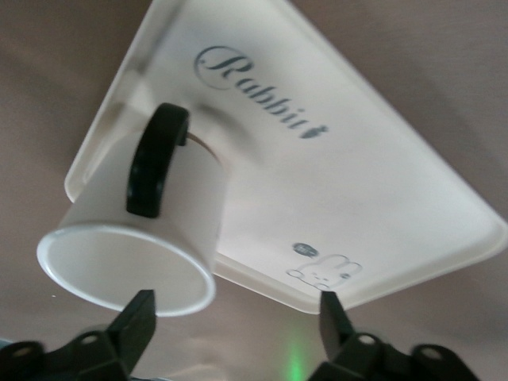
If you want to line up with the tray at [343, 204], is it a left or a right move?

Hmm, right.

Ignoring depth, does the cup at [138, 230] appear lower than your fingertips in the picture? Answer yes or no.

No.

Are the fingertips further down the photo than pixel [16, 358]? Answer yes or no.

No.

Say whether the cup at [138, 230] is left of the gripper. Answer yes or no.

Yes.

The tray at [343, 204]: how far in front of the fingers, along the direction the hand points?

Estimated 3.2 inches.

